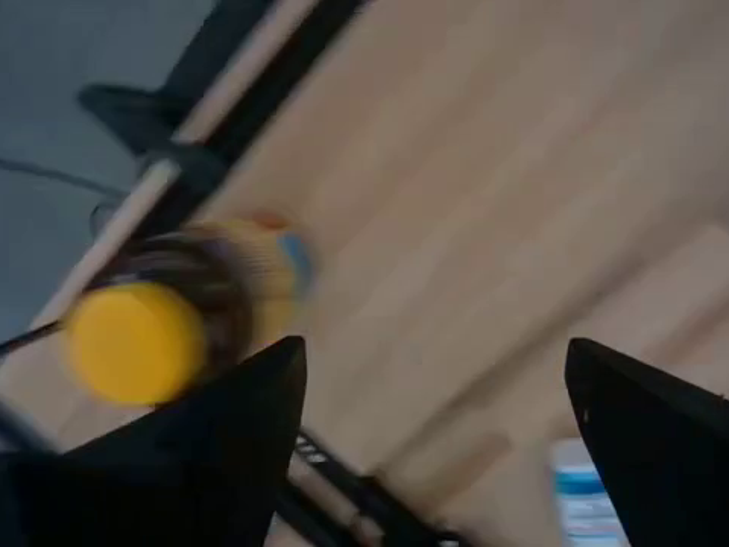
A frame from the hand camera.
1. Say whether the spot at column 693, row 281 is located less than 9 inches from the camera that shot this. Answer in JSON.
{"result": false}
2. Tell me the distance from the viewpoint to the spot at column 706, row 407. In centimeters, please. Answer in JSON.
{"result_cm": 6.9}
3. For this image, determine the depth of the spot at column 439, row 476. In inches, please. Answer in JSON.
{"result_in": 14.9}
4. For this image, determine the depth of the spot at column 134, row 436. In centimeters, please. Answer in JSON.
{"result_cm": 6.5}
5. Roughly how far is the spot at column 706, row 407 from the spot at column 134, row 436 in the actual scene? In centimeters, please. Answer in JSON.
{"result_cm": 8.0}
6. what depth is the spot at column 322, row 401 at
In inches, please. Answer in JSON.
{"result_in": 13.0}
